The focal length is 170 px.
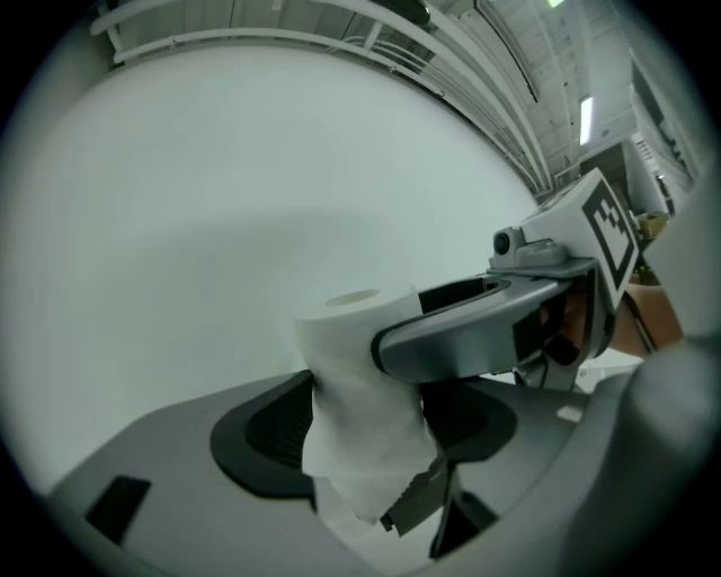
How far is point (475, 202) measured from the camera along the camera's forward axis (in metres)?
0.46

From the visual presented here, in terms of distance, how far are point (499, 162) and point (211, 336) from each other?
190.2 cm

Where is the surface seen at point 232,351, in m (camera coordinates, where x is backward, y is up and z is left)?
(-0.137, -0.062, 0.127)

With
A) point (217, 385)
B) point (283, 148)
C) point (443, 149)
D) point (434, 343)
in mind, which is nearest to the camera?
point (434, 343)

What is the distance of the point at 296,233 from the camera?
0.19 m

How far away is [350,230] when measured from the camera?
224mm

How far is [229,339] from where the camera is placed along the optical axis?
0.14 m

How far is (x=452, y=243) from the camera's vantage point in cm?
32.3

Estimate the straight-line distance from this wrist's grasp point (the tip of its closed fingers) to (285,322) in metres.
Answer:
0.10

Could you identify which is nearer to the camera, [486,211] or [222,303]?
[222,303]

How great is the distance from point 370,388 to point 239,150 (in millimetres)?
330

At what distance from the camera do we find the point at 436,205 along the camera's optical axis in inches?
13.13

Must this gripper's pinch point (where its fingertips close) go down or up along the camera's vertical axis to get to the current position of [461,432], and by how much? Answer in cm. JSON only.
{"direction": "down", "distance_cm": 2.5}

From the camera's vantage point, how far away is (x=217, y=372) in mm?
125

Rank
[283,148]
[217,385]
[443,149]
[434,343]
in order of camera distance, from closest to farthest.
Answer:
[434,343] → [217,385] → [283,148] → [443,149]

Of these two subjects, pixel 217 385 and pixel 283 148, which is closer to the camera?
pixel 217 385

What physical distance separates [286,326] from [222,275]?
0.09m

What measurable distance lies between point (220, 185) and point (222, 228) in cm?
6.6

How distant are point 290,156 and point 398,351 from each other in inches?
11.52

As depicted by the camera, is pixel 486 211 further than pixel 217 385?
Yes

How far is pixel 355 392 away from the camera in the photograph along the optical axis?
0.314 feet

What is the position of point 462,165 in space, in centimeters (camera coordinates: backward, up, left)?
(-50.6, 46.3, -37.6)

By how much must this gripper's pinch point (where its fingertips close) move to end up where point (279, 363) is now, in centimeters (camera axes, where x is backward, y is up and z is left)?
(-4.4, -2.4, 9.1)

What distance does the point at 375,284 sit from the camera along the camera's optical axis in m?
0.22

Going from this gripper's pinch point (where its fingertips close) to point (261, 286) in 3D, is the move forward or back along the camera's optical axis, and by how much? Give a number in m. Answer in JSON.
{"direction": "forward", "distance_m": 0.053}

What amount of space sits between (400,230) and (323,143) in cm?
20.6

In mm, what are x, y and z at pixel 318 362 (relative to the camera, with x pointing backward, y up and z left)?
(-99, -47, 28)
